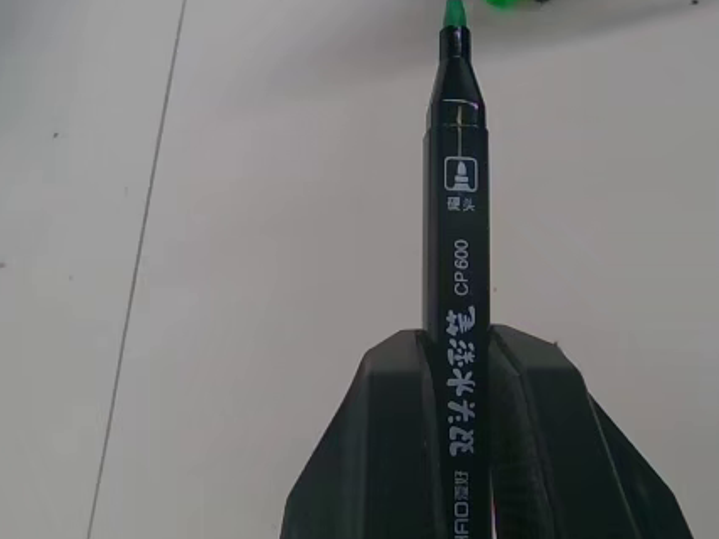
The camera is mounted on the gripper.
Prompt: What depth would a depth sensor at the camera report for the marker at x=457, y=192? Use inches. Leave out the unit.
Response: 3.8

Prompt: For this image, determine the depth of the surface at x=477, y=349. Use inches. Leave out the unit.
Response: 3.6

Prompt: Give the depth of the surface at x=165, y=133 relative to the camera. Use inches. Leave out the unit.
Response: 12.7

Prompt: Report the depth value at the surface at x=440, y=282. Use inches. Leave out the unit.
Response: 3.7

